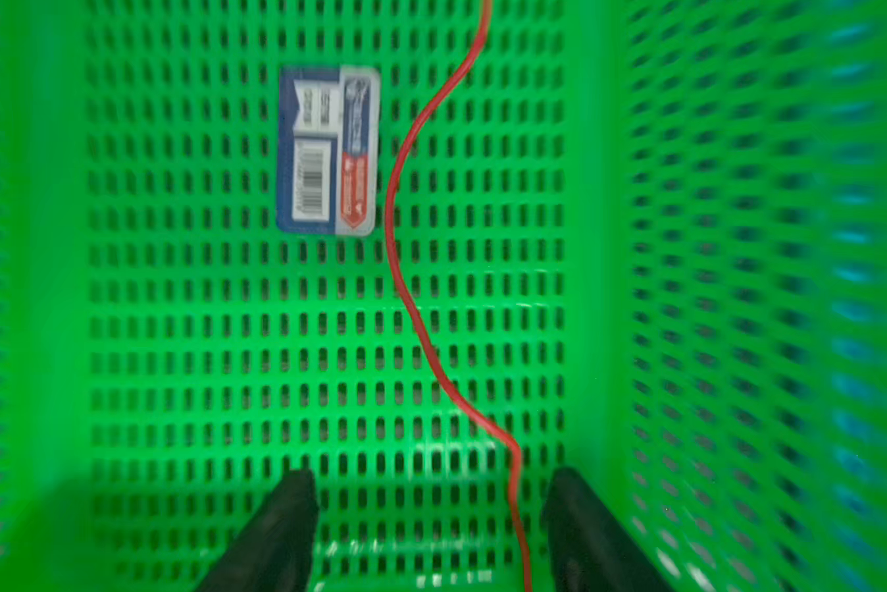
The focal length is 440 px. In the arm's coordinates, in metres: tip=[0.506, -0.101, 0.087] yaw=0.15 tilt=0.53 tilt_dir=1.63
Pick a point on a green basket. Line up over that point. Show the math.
Green basket: pixel (720, 228)
Where the gripper would land: (414, 413)
Error right in the image ≈ 0.077 m
Error up in the image ≈ 0.056 m
Image right, in the arm's axes = (cos(yaw), sin(yaw)) = (cos(0.15), sin(0.15)) = (0.989, 0.149)
Image up, in the arm's axes = (-sin(yaw), cos(yaw)) = (-0.149, 0.989)
Move = error right × image right + error up × image up = 0.077 × (0.989, 0.149) + 0.056 × (-0.149, 0.989) = (0.068, 0.067) m
New position = tip + move = (0.506, -0.101) + (0.068, 0.067) = (0.574, -0.034) m
Distance to move = √(0.068² + 0.067²) = 0.095 m
Already lined up (within 0.02 m)? 0.095 ≥ 0.02, so no
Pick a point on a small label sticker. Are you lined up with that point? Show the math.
Small label sticker: pixel (329, 99)
Where the gripper would land: (414, 413)
Error right in the image ≈ -0.029 m
Error up in the image ≈ 0.101 m
Image right, in the arm's axes = (cos(yaw), sin(yaw)) = (cos(0.15), sin(0.15)) = (0.989, 0.149)
Image up, in the arm's axes = (-sin(yaw), cos(yaw)) = (-0.149, 0.989)
Move = error right × image right + error up × image up = -0.029 × (0.989, 0.149) + 0.101 × (-0.149, 0.989) = (-0.044, 0.096) m
New position = tip + move = (0.506, -0.101) + (-0.044, 0.096) = (0.462, -0.005) m
Distance to move = √((-0.044)² + 0.096²) = 0.106 m
Lined up (within 0.02 m)? 0.106 ≥ 0.02, so no
